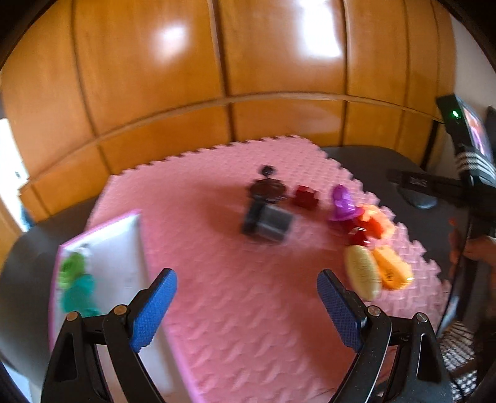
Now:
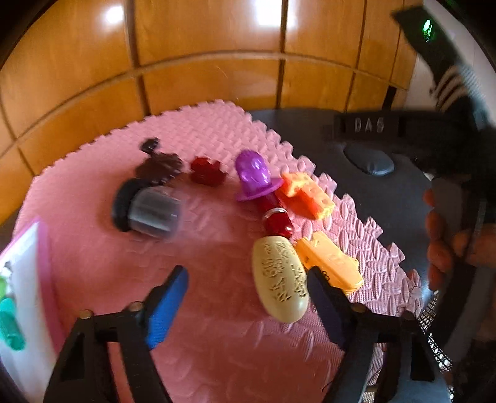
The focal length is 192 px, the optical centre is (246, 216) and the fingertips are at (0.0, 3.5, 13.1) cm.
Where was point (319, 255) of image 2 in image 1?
[386, 259]
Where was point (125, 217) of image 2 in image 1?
[253, 223]
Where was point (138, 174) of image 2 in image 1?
[252, 192]
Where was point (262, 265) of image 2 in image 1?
[353, 262]
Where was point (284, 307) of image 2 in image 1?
[369, 288]
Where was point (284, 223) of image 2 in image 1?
[362, 238]
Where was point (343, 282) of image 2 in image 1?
[401, 277]
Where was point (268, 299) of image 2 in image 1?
[358, 283]
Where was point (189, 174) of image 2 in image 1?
[292, 198]
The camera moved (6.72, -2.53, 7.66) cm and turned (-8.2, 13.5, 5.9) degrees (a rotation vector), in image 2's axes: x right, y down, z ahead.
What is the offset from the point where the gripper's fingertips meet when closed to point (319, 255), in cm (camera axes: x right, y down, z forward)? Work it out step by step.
In image 1: (386, 259)
Lens distortion: too large to triangulate
Depth ≈ 15.2 cm
Right of the camera ≈ 6.2 cm
Down from the camera ≈ 3.3 cm
From the fingertips = (right, down, depth) - fingertips = (6.2, 3.3, 15.2) - (0.0, 3.5, 13.1) = (6.2, -0.2, 2.1) cm
Between the fingers? no
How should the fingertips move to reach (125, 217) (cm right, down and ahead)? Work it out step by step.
In image 1: (253, 223)
Lens distortion: too large to triangulate
Depth ≈ 15.4 cm
Right of the camera ≈ -11.4 cm
Down from the camera ≈ 0.1 cm
From the fingertips = (right, down, depth) - fingertips = (-11.4, 0.1, 15.4) - (0.0, 3.5, 13.1) = (-11.4, -3.4, 2.3) cm
Between the fingers? no
